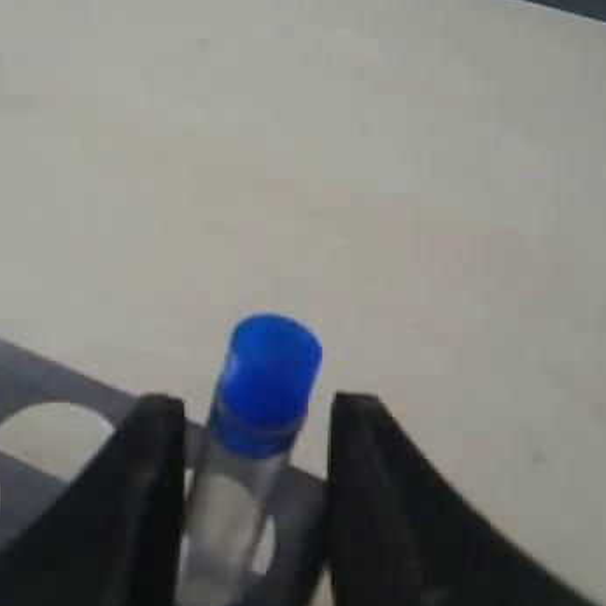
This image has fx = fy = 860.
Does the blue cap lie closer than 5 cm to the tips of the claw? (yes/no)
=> Yes.
